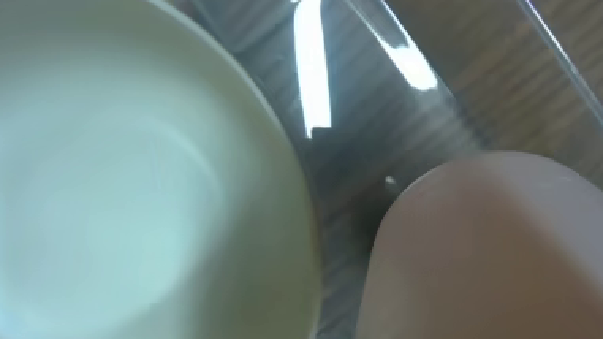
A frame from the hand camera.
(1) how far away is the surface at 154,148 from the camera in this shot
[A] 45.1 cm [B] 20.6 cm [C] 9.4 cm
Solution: B
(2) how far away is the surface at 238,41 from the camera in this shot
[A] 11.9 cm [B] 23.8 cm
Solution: B
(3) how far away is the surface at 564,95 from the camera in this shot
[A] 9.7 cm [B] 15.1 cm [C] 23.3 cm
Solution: C
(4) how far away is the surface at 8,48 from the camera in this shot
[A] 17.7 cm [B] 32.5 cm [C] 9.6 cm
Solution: A
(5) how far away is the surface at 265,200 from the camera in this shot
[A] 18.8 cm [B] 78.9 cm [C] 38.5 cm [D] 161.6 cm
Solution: A
